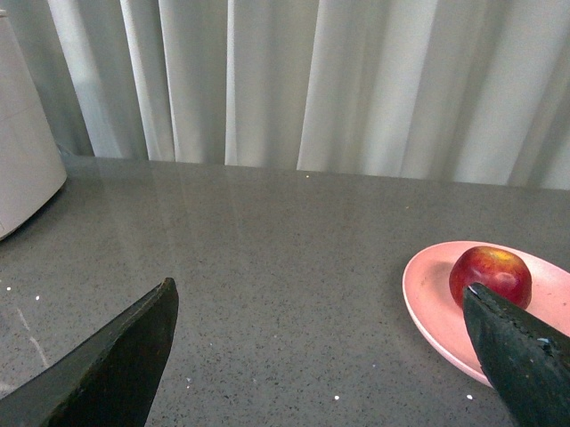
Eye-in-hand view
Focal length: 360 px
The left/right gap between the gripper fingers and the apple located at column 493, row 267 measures 21.5 centimeters to the right.
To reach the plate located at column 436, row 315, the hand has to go right.
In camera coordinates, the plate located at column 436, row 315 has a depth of 40.3 centimeters.
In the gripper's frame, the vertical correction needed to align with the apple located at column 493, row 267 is 16.4 centimeters down.
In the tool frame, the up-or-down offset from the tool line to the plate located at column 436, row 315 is 22.8 centimeters down.
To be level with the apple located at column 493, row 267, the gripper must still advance 22.3 centimeters.
